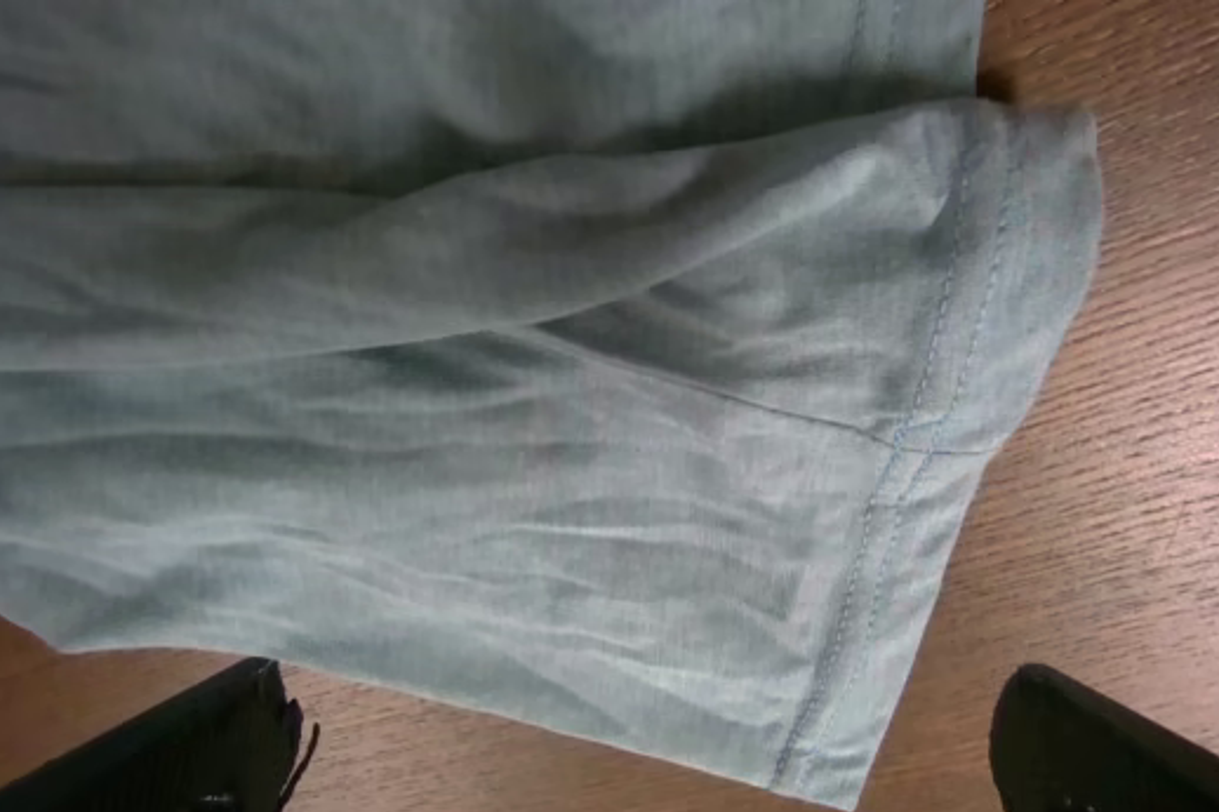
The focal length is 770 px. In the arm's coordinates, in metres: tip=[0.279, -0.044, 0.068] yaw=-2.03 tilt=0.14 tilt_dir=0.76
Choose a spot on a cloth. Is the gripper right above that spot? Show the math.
Cloth: pixel (478, 330)
Going straight down, the gripper lands at: (688, 458)
Gap right in the image ≈ -0.045 m
Gap up in the image ≈ 0.026 m
Image right, in the arm's axes = (cos(yaw), sin(yaw)) = (cos(-2.03), sin(-2.03)) = (-0.443, -0.896)
Image up, in the arm's axes = (-sin(yaw), cos(yaw)) = (0.896, -0.443)
Move = gap right * image right + gap up * image up = -0.045 * (-0.443, -0.896) + 0.026 * (0.896, -0.443) = (0.043, 0.029) m
New position = tip + move = (0.279, -0.044) + (0.043, 0.029) = (0.322, -0.015) m
Distance to move = sqrt(0.043^2 + 0.029^2) = 0.052 m
Lined up (within 0.02 m)? 0.052 >= 0.02, so no
